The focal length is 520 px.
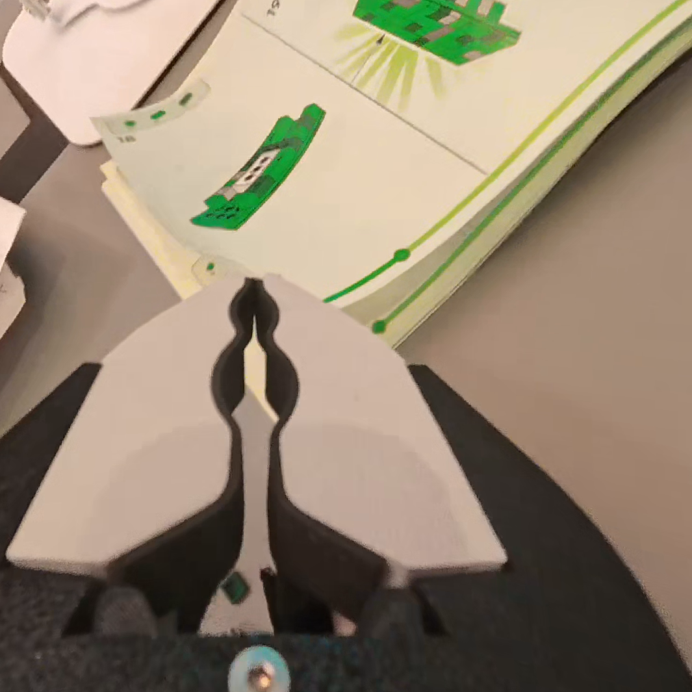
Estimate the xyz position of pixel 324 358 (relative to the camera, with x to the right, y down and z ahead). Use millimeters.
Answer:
(-6, 2, 99)

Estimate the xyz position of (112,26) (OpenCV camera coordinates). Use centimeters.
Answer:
(-14.2, -19.2, 27.9)

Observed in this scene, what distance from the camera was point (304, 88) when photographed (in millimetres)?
215

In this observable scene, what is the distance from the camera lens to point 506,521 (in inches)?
2.98

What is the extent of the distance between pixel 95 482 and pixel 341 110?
181 mm

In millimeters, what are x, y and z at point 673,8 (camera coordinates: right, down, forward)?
(88, -97, 162)

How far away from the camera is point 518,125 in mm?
175

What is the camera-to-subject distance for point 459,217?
175mm

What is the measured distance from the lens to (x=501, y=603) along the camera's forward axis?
66 millimetres

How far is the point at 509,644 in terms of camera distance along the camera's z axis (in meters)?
0.063

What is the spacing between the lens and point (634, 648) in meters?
0.065

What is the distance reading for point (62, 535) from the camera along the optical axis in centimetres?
6.2

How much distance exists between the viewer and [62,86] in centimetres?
28.3
